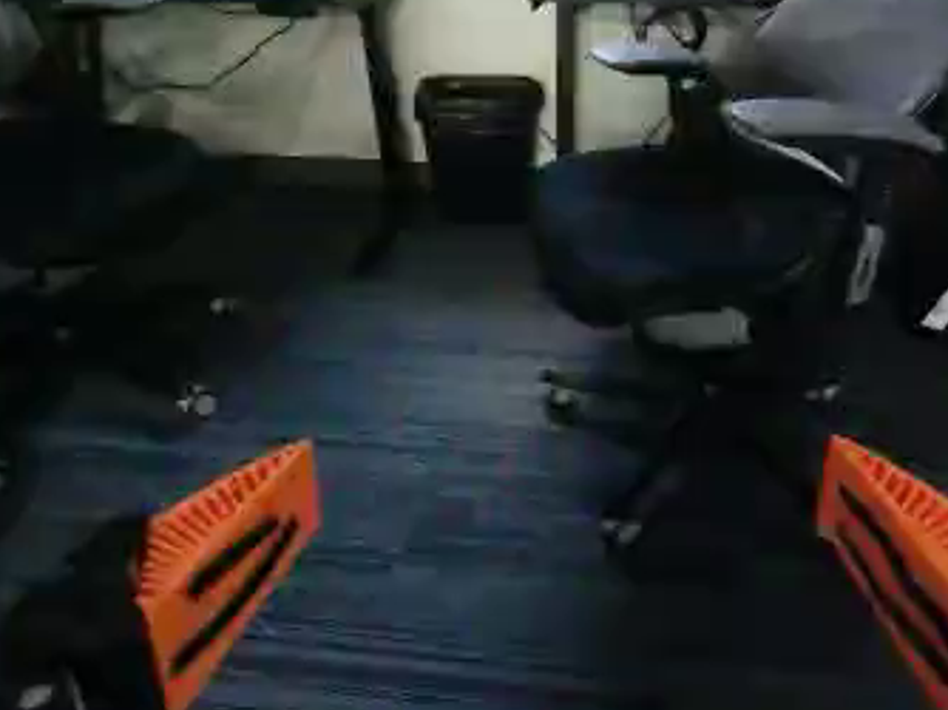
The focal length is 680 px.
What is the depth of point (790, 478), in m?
1.272
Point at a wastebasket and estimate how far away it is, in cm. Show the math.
Position in the image: (481, 120)
Endpoints: (479, 78), (479, 222)
Span in the image = 222 - 78 = 144 px
Actual span ≈ 44.6 cm
Depth = focal length * actual span / span in the image = 680 * 44.6 / 144 = 210.6 cm
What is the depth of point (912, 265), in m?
1.767
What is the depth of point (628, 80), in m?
2.123
